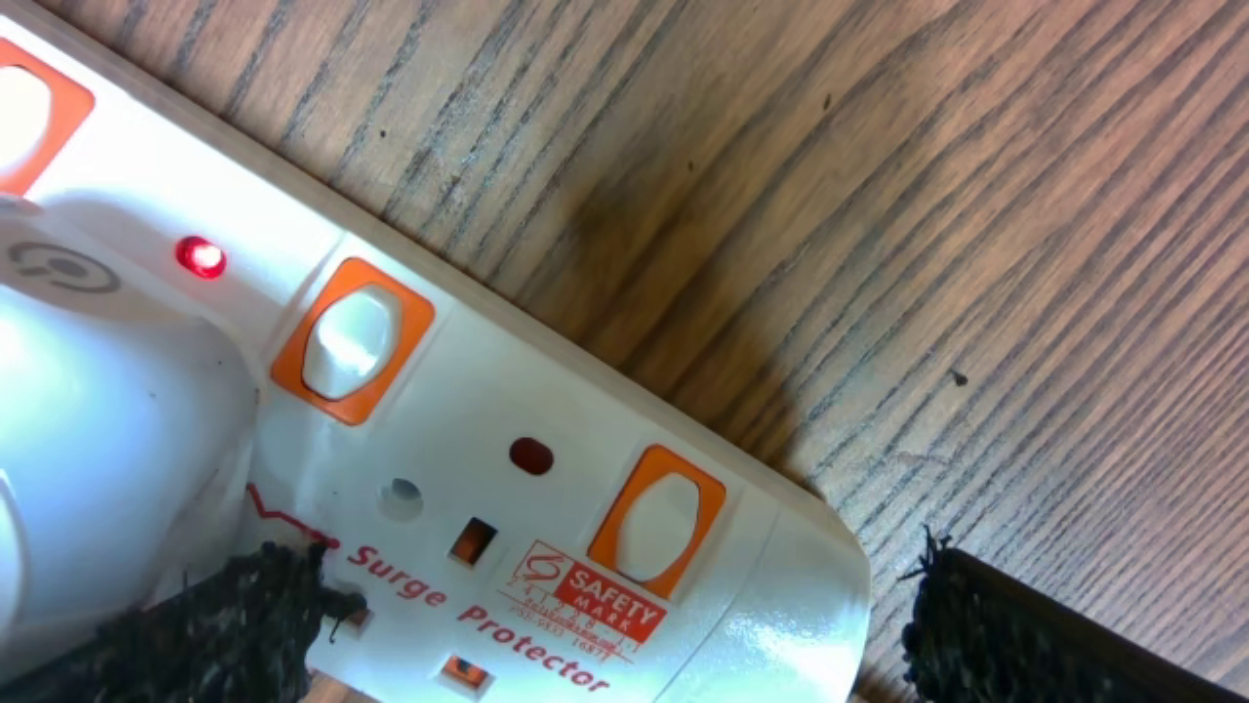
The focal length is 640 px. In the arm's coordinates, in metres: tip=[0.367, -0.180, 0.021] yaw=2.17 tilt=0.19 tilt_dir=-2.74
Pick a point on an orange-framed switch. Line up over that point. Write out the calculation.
Orange-framed switch: at (670, 500)
Spot straight below the gripper: (616, 555)
Gap right in the picture ≈ 0.009 m
Gap up in the picture ≈ 0.008 m
Picture right, in the arm's axes = (cos(yaw), sin(yaw)) = (cos(2.17), sin(2.17)) = (-0.564, 0.826)
Picture up, in the arm's axes = (-sin(yaw), cos(yaw)) = (-0.826, -0.564)
Move = gap right × picture right + gap up × picture up = 0.009 × (-0.564, 0.826) + 0.008 × (-0.826, -0.564) = (-0.012, 0.003) m
Target = tip + move = (0.367, -0.180) + (-0.012, 0.003) = (0.355, -0.177) m
Distance to move = √((-0.012)² + 0.003²) = 0.012 m
Lined up already (within 0.02 m)? 0.012 < 0.02, so yes
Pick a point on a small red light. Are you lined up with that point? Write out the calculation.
Small red light: at (201, 256)
Spot straight below the gripper: (616, 555)
Gap right in the picture ≈ -0.059 m
Gap up in the picture ≈ 0.048 m
Picture right, in the arm's axes = (cos(yaw), sin(yaw)) = (cos(2.17), sin(2.17)) = (-0.564, 0.826)
Picture up, in the arm's axes = (-sin(yaw), cos(yaw)) = (-0.826, -0.564)
Move = gap right × picture right + gap up × picture up = -0.059 × (-0.564, 0.826) + 0.048 × (-0.826, -0.564) = (-0.006, -0.076) m
Target = tip + move = (0.367, -0.180) + (-0.006, -0.076) = (0.361, -0.256) m
Distance to move = √((-0.006)² + (-0.076)²) = 0.076 m
Lined up (within 0.02 m)? 0.076 ≥ 0.02, so no
